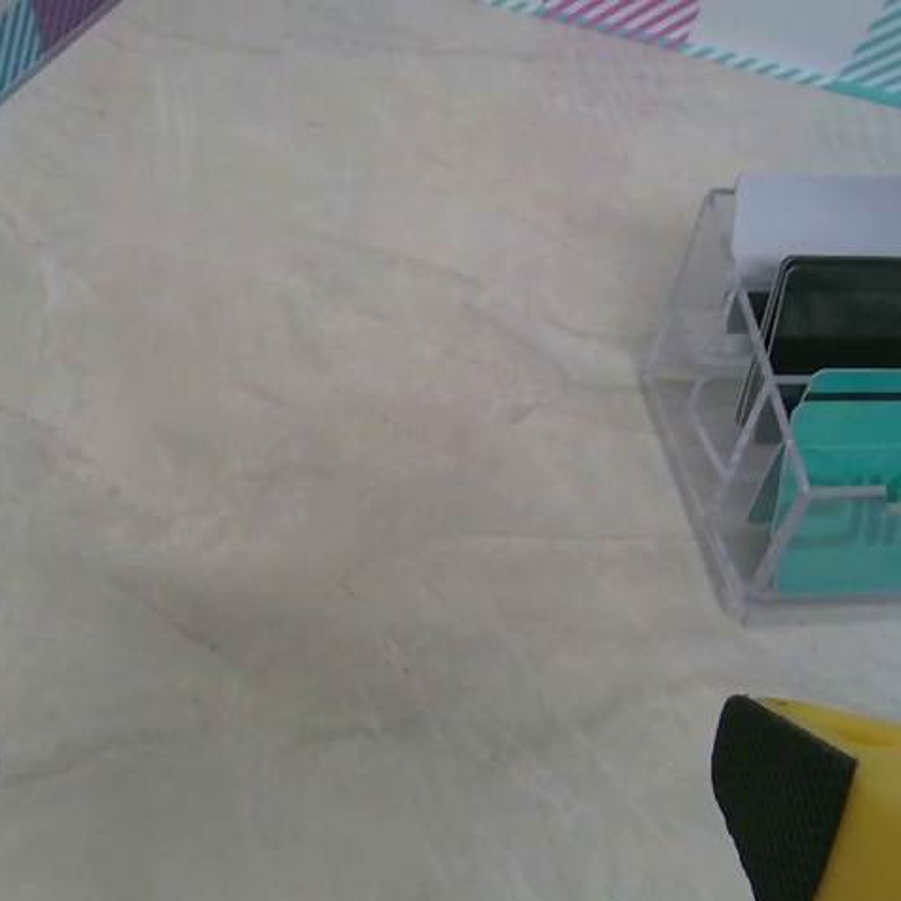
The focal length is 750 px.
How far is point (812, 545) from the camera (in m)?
0.206
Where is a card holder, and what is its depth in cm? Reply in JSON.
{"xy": [820, 530], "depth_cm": 20.3}
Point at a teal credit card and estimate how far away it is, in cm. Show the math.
Pixel: (888, 541)
Opposite edges: (867, 397), (867, 592)
Apparent size = 592 - 397 = 195 px
Real size ≈ 5.7 cm
Distance from the camera = focal length · real size / apparent size = 750 · 5.7 / 195 = 21.9 cm
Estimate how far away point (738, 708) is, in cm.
8.8
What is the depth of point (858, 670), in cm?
21.0
